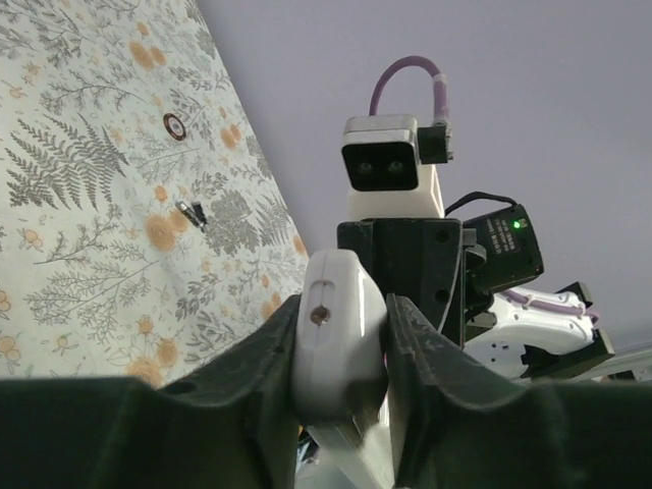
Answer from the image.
The distance between the lens and the surface at column 575, row 297 is 48.6 centimeters.
The distance between the lens and the surface at column 149, row 250 is 50.1 centimeters.
The distance between the lens and the surface at column 236, row 286 is 62.8 centimeters.
The distance between the lens and the surface at column 433, row 291 is 22.8 centimeters.
The distance between the lens and the surface at column 408, row 338 is 10.1 centimeters.
The distance between the lens and the surface at column 458, row 84 is 75.8 centimeters.
From the lens, the surface at column 428, row 294 is about 22.8 centimeters away.
